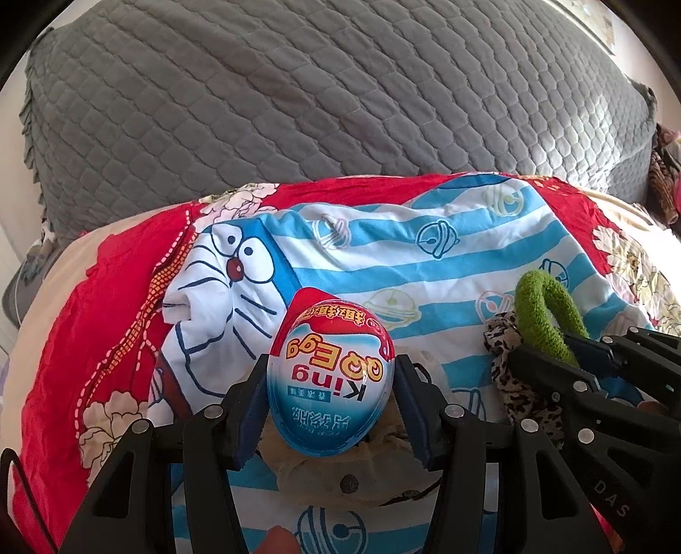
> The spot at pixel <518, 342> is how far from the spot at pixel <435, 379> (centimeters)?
About 5.5 cm, straight-line.
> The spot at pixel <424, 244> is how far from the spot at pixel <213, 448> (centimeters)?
About 19.1 cm, straight-line.
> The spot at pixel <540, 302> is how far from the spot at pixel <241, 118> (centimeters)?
About 42.0 cm, straight-line.
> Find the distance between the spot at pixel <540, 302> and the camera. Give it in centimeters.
11.4 cm or so.
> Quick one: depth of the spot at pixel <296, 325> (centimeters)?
Roughly 10.0 cm.
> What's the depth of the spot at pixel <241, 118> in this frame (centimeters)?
The spot at pixel <241, 118> sits about 31.4 cm away.
